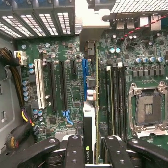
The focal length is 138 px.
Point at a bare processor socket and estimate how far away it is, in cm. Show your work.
Pixel: (149, 109)
Endpoints: (128, 110), (167, 107)
Span in pixels = √((167 − 128)² + (110 − 107)²) = 39 px
Real span ≈ 7.8 cm
Distance = focal length × real span ÷ span in pixels = 138 × 7.8 ÷ 39 = 27.6 cm
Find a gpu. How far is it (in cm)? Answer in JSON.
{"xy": [89, 120], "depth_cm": 12.5}
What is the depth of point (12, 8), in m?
0.135
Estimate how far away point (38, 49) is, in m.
0.244
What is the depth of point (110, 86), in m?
0.246
